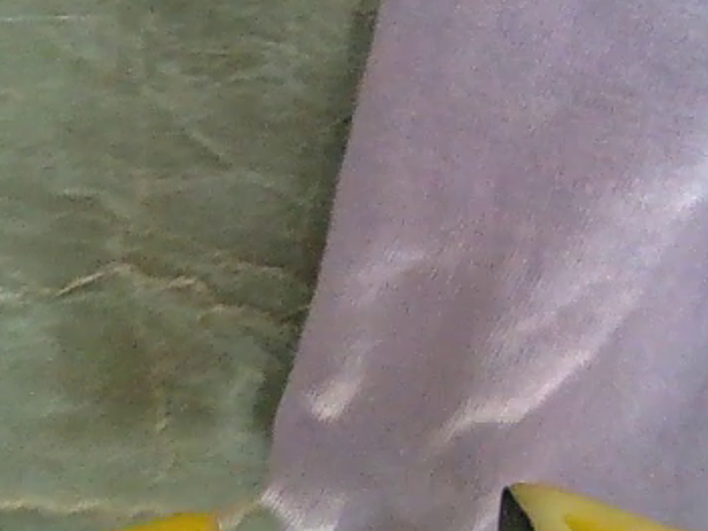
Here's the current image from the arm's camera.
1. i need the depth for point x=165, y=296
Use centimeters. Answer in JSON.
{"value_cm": 10.5}
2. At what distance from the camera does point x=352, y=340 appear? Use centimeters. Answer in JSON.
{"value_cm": 11.0}
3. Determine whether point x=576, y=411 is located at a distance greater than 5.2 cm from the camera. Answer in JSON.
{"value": true}
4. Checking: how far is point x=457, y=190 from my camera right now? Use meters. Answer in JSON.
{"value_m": 0.105}
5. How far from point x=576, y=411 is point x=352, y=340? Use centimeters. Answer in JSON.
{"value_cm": 3.6}
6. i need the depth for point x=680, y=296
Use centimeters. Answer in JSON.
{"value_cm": 11.5}
